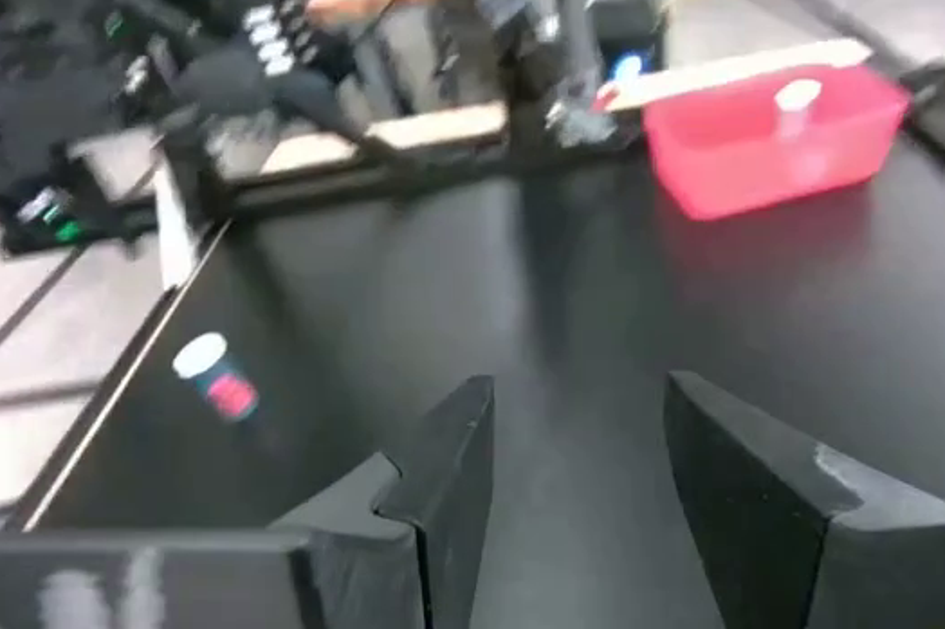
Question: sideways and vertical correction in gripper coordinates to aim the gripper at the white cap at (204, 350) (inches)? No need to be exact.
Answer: Shift 9 in left and 4 in down.

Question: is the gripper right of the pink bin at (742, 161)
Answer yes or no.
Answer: no

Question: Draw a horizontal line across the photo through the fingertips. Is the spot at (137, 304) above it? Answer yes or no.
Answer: Yes.

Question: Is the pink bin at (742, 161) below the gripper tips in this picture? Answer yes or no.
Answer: No.

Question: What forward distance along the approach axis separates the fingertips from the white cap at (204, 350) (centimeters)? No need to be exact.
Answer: The white cap at (204, 350): 26 cm.

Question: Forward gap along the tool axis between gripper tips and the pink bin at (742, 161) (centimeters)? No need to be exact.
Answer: Looks like 38 cm.

